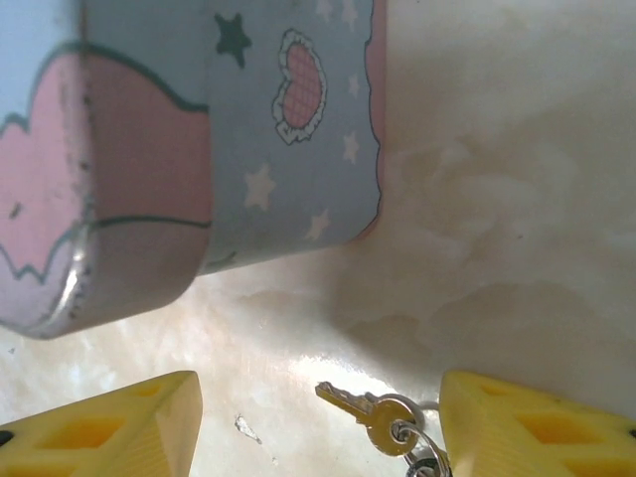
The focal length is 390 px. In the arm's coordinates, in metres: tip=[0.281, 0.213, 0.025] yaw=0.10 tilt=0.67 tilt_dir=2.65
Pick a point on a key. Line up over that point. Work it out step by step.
Key: at (376, 412)
Spot straight below the gripper: (351, 367)
Gap right in the picture ≈ 0.008 m
Gap up in the picture ≈ -0.011 m
Picture right, in the arm's axes = (cos(yaw), sin(yaw)) = (cos(0.10), sin(0.10)) = (0.995, 0.100)
Picture up, in the arm's axes = (-sin(yaw), cos(yaw)) = (-0.100, 0.995)
Move = gap right * picture right + gap up * picture up = 0.008 * (0.995, 0.100) + (-0.011) * (-0.100, 0.995) = (0.009, -0.010) m
Goal = tip + move = (0.281, 0.213) + (0.009, -0.010) = (0.290, 0.203) m
Length of the move = sqrt(0.009^2 + (-0.010)^2) = 0.013 m
Lined up before moving (within 0.02 m)? 0.013 < 0.02, so yes
